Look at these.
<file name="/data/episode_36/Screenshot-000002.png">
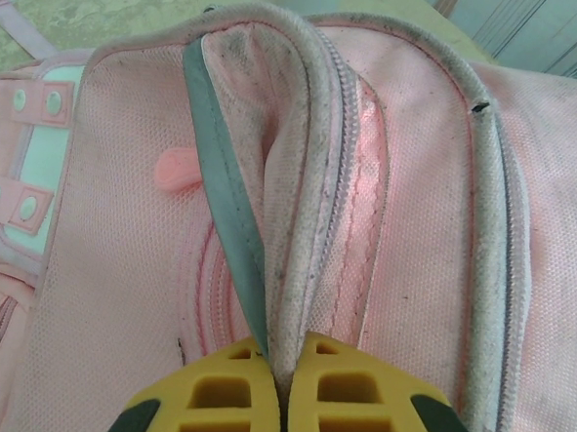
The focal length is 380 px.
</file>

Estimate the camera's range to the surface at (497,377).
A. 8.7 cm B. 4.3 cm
A. 8.7 cm
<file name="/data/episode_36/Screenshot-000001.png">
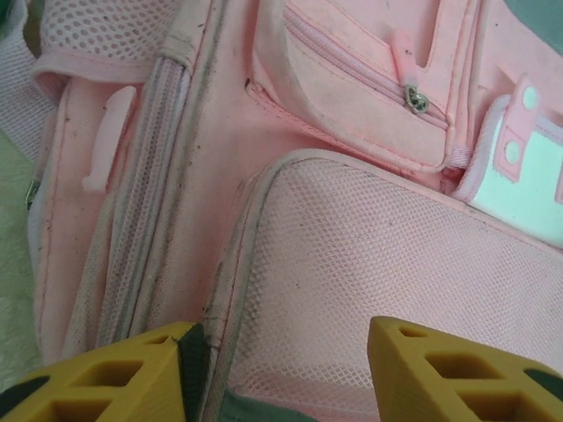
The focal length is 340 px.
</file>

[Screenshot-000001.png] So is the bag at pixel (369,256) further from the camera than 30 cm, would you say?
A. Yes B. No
B. No
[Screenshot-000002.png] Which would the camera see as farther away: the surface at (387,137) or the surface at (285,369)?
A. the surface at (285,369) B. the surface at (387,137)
B. the surface at (387,137)
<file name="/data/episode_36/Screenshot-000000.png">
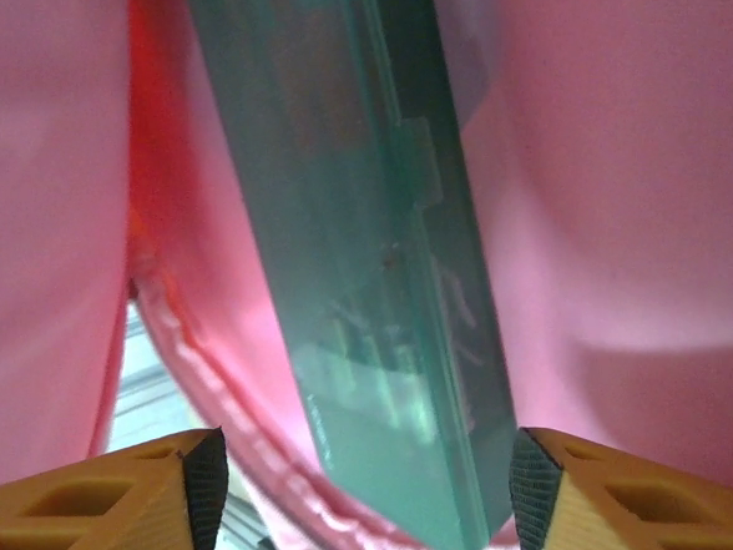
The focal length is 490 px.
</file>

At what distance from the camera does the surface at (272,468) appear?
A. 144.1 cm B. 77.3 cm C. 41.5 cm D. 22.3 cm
D. 22.3 cm
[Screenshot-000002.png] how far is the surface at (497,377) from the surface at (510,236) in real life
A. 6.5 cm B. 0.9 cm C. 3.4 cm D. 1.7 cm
C. 3.4 cm
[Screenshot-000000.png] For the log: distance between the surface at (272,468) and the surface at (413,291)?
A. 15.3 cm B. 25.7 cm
A. 15.3 cm
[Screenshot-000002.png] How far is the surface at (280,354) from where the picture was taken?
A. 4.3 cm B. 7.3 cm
B. 7.3 cm
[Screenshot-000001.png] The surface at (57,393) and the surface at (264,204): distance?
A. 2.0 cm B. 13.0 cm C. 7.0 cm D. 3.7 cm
C. 7.0 cm
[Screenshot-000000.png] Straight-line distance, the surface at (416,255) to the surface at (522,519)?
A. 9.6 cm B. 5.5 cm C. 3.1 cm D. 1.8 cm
B. 5.5 cm
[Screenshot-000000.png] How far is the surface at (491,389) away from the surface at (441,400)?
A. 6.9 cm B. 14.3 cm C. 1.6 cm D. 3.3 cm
C. 1.6 cm
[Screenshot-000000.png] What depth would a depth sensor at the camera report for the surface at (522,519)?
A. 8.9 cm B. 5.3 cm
A. 8.9 cm
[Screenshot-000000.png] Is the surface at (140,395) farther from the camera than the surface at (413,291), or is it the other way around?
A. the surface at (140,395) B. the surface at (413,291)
A. the surface at (140,395)
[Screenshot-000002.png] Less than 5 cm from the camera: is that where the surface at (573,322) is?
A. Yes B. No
B. No
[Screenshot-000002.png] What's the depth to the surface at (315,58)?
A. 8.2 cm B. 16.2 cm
A. 8.2 cm
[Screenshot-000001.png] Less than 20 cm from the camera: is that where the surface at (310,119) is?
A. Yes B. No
A. Yes
